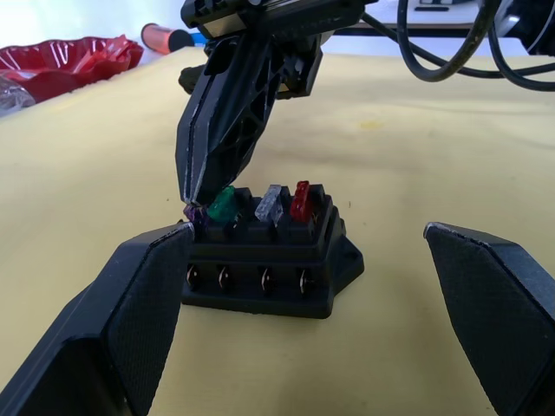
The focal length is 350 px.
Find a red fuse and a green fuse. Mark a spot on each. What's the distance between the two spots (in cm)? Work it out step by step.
Red fuse: pixel (301, 205), depth: about 12.9 cm
Green fuse: pixel (224, 210), depth: about 13.6 cm
Gap in the image plane: about 3.0 cm
Depth gap = 13.6 - 12.9 = 0.7 cm
Straight-line distance = sqrt(gap in the image plane^2 + depth gap^2) = sqrt(3.0^2 + 0.7^2) = 3.1 cm
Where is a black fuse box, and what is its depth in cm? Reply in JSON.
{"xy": [251, 266], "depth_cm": 13.4}
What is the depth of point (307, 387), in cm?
10.7
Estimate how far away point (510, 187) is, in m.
0.188
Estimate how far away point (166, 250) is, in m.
0.080
